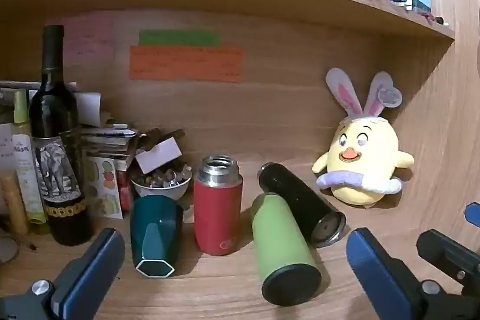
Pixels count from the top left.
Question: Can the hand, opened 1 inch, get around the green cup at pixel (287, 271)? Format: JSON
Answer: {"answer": false}

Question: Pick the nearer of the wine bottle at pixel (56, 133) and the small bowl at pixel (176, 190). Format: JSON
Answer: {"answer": "wine bottle"}

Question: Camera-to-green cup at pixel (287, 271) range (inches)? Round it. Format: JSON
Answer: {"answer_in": 10}

